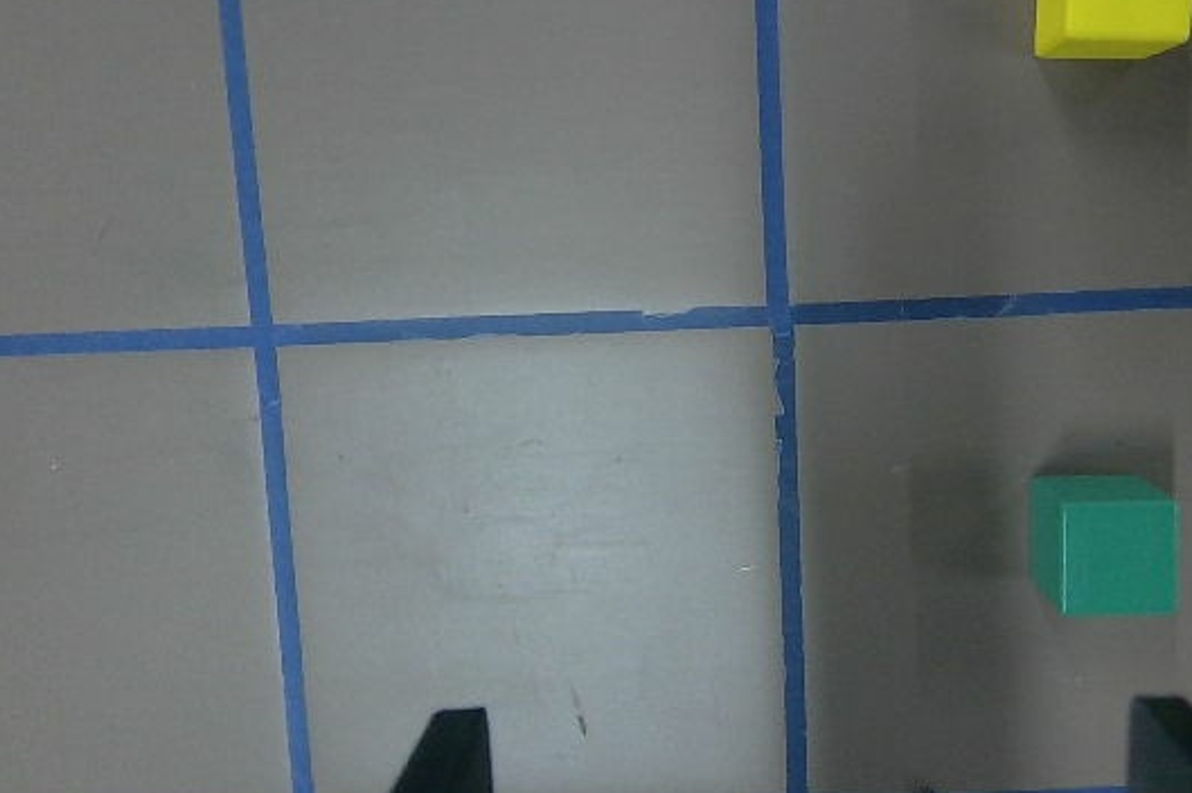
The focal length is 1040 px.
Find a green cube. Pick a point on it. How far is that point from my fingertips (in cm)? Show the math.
Where the fingertips would meet: pixel (801, 724), depth ≈ 16.0 cm
Green cube: pixel (1102, 528), depth ≈ 44.2 cm
Forward = object depth - fingertip depth = 44.2 - 16.0 = 28.2 cm
Right of the fingertips ≈ 14.9 cm
Down from the fingertips ≈ 1.9 cm
Straight-line distance = √(forward² + right² + down²) = √(28.2² + 14.9² + 1.9²) = 32.0 cm
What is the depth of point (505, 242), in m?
0.478
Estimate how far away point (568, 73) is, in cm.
46.8
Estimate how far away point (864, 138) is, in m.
0.469
